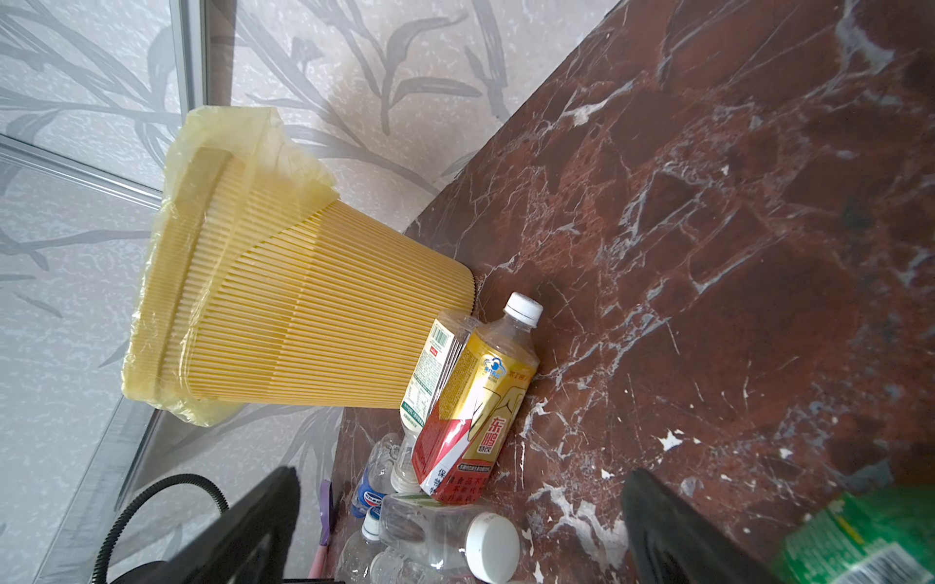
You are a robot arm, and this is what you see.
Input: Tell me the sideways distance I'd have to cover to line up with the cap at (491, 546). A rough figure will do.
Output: Right by 3 centimetres.
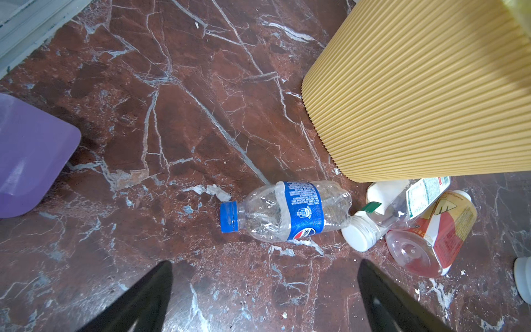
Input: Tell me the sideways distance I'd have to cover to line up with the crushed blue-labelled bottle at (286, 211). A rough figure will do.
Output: Right by 3 centimetres.
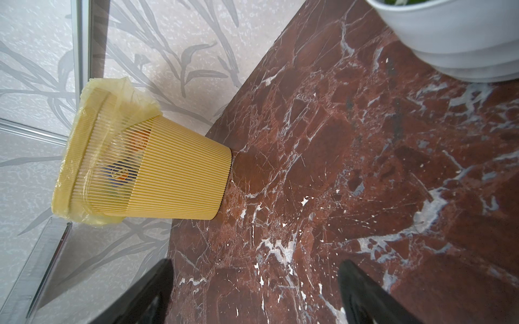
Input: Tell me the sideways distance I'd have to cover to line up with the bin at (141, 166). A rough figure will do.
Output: Left by 21 centimetres.
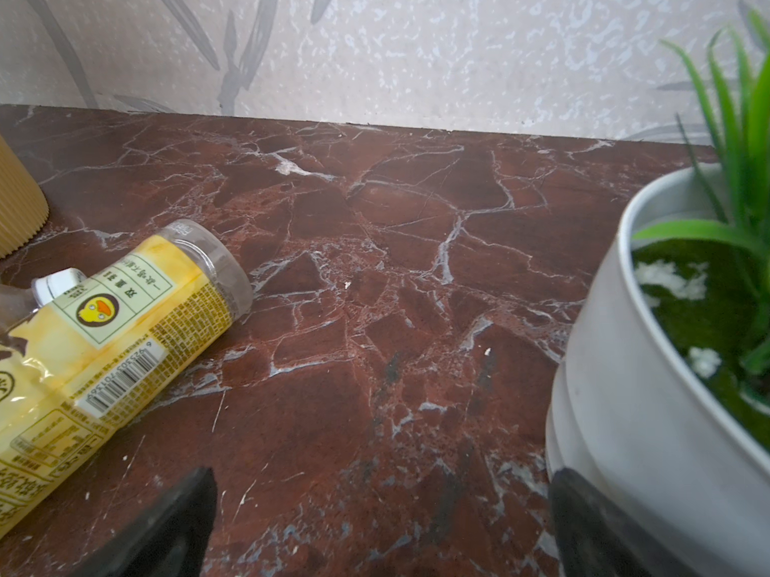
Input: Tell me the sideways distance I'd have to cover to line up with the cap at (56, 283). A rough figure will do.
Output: Left by 18 centimetres.
